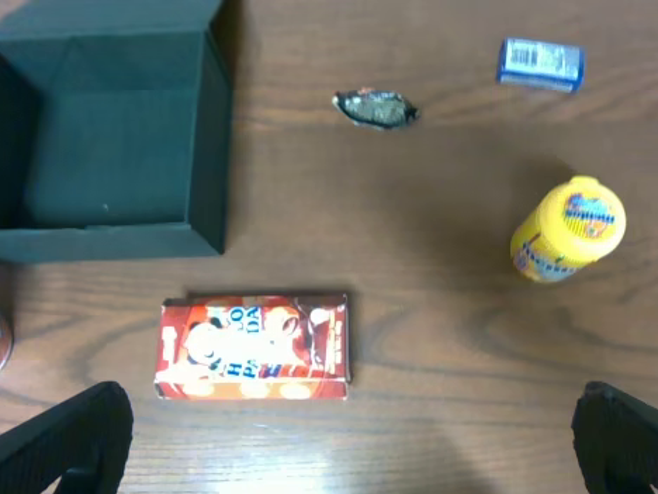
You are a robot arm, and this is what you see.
As viewed by the camera, the red snack bag at (249, 346) sits, relative to the gripper fingers, on the left.
Horizontal move in the image needed to bring the red snack bag at (249, 346) to the can at (571, 231): right.
The way the red snack bag at (249, 346) must go, vertically in the frame, to land at the can at (571, 231) is up.
